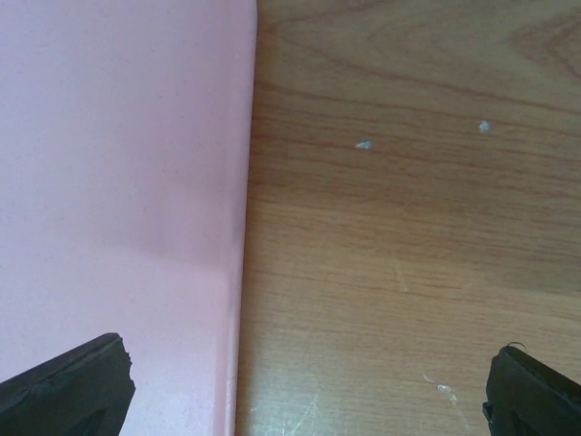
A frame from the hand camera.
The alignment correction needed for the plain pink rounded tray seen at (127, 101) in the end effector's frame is 5.9 cm left and 5.7 cm up.
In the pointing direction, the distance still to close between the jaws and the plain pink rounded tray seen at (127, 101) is 5.1 cm.
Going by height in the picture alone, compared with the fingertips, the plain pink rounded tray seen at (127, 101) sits higher.
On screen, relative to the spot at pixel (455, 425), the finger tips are higher.
